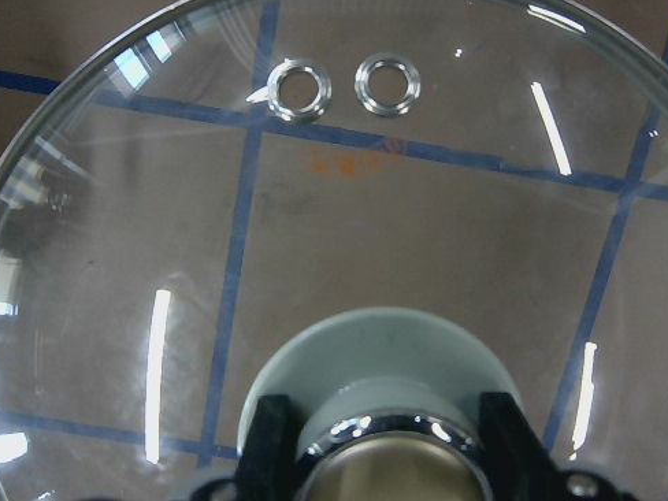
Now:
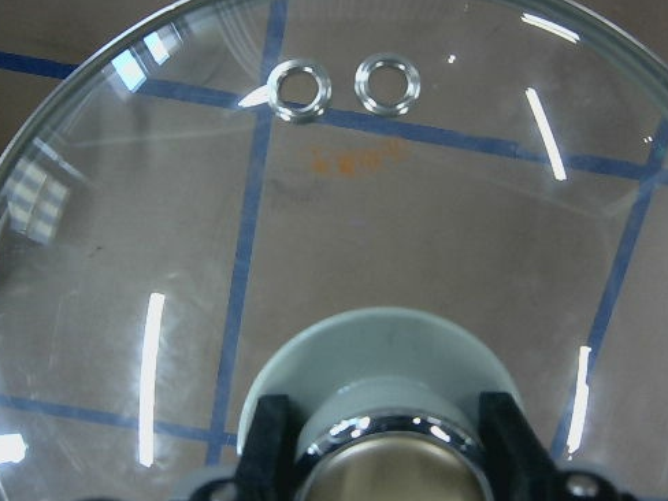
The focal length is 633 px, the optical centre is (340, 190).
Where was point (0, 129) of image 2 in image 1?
out of view
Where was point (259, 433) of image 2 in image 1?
on the gripper
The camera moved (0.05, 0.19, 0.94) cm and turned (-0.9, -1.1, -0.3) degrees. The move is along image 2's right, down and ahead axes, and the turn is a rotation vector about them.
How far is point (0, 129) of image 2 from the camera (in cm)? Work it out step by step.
Match in image 1: out of view, so can't triangulate
Estimated depth ≈ 38.0 cm
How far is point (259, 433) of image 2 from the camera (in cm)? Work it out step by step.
Match in image 1: it moves with the camera, so can't triangulate
Estimated depth ≈ 13.5 cm
